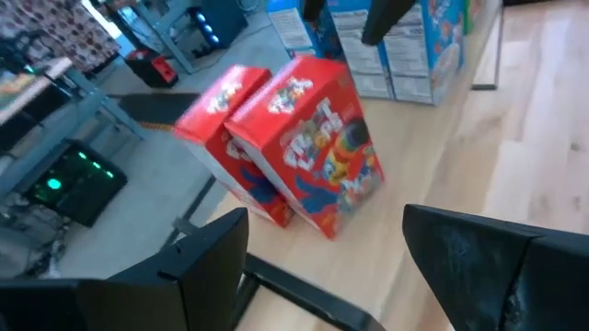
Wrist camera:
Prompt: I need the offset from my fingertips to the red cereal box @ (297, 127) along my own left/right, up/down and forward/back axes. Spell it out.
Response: Left by zero inches; up by one inch; forward by three inches

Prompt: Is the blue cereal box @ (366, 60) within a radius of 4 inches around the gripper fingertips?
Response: No

